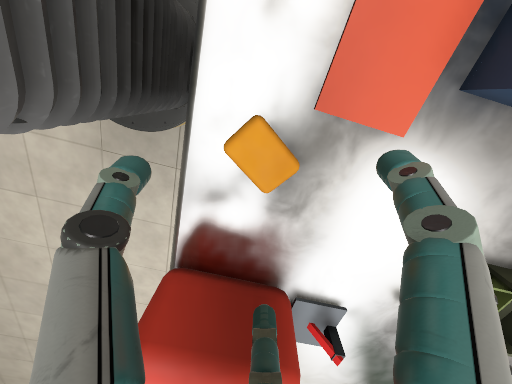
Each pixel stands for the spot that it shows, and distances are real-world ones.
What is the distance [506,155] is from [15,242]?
226.1cm

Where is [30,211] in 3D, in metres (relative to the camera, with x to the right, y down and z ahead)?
(-1.407, 0.122, 1.288)

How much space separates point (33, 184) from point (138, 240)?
25.90 inches

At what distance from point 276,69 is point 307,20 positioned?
43mm

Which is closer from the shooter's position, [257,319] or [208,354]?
[257,319]

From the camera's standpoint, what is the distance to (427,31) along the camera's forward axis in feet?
0.552

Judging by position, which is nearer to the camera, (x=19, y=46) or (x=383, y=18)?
(x=383, y=18)

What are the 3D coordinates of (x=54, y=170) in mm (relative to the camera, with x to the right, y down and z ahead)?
(-1138, -121, 1166)

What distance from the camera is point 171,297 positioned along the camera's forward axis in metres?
0.233

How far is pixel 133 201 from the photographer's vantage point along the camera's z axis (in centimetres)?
9.0

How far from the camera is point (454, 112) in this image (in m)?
0.198

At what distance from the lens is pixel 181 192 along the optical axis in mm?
243

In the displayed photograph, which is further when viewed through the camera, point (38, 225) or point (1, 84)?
point (38, 225)

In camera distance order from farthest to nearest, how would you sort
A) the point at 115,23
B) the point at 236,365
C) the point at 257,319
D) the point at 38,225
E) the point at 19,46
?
the point at 38,225 > the point at 115,23 > the point at 19,46 > the point at 236,365 > the point at 257,319

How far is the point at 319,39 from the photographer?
177mm

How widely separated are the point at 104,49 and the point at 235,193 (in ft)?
1.048

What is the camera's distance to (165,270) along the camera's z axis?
1.472 m

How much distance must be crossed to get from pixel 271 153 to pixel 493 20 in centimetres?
20.8

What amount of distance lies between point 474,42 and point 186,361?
0.374 meters

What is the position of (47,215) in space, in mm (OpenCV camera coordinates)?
(-1310, 148, 1298)

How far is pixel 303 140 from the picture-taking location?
8.39 inches

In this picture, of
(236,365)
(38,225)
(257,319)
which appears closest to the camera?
(257,319)

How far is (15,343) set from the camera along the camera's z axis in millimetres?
1916
